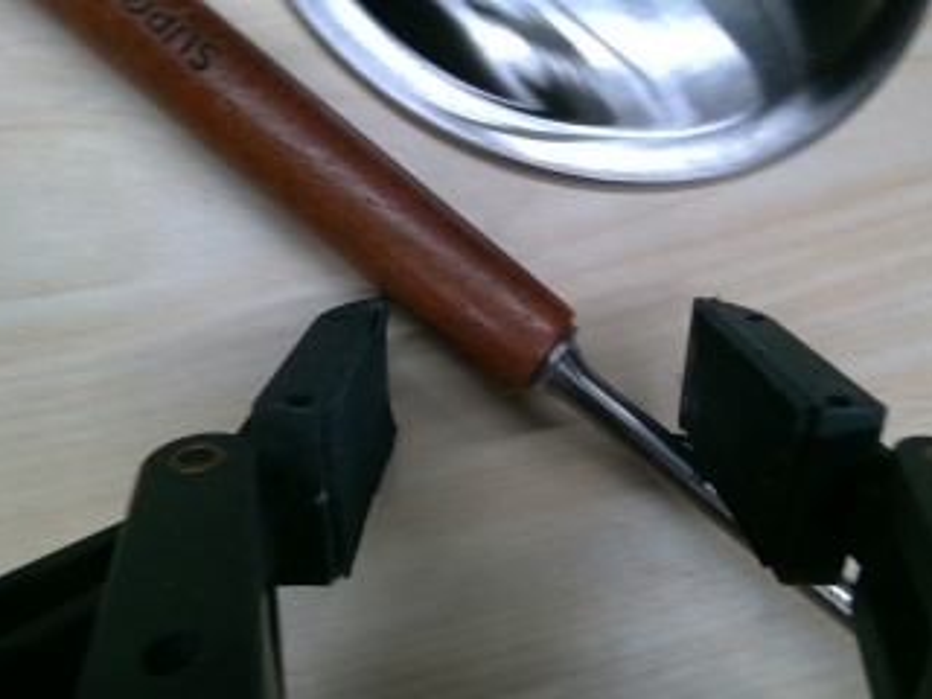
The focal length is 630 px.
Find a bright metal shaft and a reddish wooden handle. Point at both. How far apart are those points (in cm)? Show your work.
Bright metal shaft: pixel (621, 417), depth ≈ 9.4 cm
Reddish wooden handle: pixel (348, 190), depth ≈ 10.0 cm
Gap across the image ≈ 5.5 cm
Depth gap = 10.0 - 9.4 = 0.6 cm
Total distance = √(gap across the image² + depth gap²) = √(5.5² + 0.6²) = 5.5 cm
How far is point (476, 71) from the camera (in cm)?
11.6
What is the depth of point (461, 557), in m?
0.11
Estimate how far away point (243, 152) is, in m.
0.10
